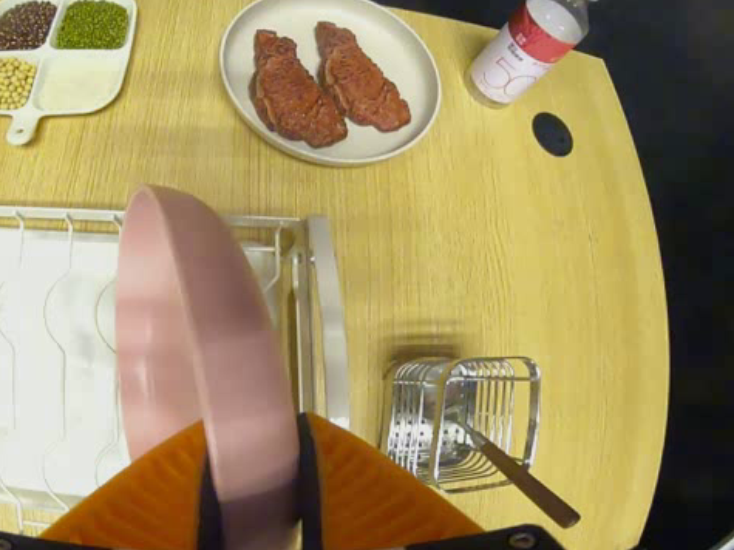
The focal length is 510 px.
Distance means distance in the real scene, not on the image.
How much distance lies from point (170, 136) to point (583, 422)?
46.3 centimetres

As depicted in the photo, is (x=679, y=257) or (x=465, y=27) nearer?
(x=465, y=27)

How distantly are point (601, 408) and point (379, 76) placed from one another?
0.409 m

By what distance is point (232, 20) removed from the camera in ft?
1.206

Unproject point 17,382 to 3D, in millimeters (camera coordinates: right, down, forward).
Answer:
(-229, 93, 278)

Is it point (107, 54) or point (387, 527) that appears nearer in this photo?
point (387, 527)

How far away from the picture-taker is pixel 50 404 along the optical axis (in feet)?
0.931

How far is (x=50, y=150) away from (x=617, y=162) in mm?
561

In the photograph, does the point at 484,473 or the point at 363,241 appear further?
the point at 363,241

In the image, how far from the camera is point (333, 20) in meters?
0.425

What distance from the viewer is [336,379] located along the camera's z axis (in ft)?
0.785

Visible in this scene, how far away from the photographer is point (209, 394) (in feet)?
0.340

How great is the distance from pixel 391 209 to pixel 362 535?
0.339 m

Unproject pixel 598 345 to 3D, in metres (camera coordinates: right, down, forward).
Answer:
(0.225, 0.082, 0.447)

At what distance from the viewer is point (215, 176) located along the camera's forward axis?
364mm

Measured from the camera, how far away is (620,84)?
64.9 centimetres

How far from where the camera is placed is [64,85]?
32.9cm

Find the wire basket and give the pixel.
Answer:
(467, 411)
